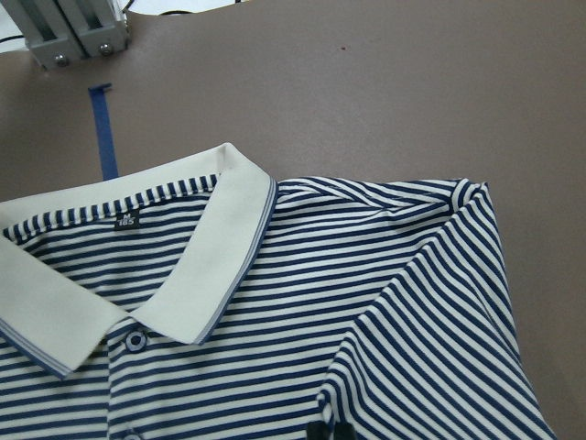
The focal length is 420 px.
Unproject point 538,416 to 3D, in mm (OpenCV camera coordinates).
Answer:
(110, 89, 189)

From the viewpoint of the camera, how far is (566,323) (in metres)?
0.234

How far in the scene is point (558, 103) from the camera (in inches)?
11.88

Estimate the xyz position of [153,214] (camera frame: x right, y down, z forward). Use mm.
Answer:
(-88, -2, 264)

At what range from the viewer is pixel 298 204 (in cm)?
26.1

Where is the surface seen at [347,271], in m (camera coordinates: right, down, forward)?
(0.031, 0.031, 0.248)

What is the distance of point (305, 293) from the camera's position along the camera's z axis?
0.799 feet

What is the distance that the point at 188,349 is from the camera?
0.230 m

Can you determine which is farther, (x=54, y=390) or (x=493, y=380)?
(x=54, y=390)

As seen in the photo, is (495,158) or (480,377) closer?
(480,377)

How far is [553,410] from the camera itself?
0.215 m

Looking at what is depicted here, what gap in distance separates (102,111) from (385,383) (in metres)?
0.260

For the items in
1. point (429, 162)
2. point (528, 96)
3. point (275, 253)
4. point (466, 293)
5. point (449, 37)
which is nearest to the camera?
point (466, 293)

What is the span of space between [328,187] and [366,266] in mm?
55

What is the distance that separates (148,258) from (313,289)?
101 millimetres

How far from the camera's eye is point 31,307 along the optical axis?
0.764ft

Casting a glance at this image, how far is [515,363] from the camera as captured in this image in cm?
20.1

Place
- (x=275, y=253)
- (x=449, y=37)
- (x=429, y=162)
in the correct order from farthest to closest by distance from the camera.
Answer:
1. (x=449, y=37)
2. (x=429, y=162)
3. (x=275, y=253)

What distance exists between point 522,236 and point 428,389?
0.383 ft

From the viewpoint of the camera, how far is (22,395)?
0.220 meters

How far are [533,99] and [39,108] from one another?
14.01 inches

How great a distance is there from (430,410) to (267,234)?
130 millimetres
